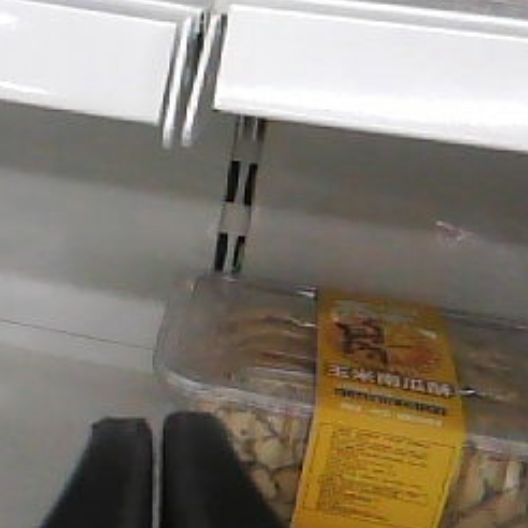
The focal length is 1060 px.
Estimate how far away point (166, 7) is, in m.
0.298
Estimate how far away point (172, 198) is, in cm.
68.1
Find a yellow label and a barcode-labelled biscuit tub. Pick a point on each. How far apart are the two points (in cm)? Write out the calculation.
Yellow label: at (389, 434), depth ≈ 52.2 cm
Barcode-labelled biscuit tub: at (241, 340), depth ≈ 58.8 cm
Offset in the image plane ≈ 7.7 cm
Depth offset = 58.8 - 52.2 = 6.6 cm
Distance = sqrt(offset in the image plane^2 + depth offset^2) = sqrt(7.7^2 + 6.6^2) = 10.1 cm
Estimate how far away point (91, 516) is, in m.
0.092
